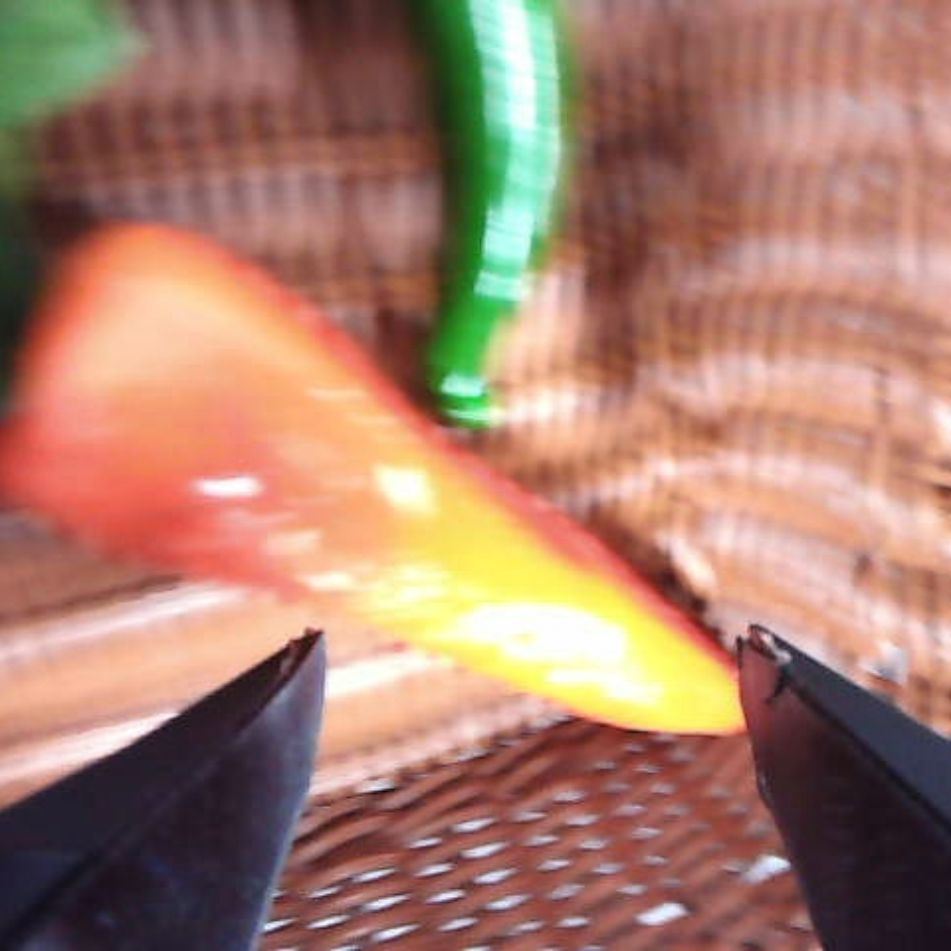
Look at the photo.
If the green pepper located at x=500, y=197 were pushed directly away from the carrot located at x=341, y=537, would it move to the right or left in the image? Right.
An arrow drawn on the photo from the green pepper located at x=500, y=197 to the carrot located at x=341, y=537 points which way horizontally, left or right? Left.
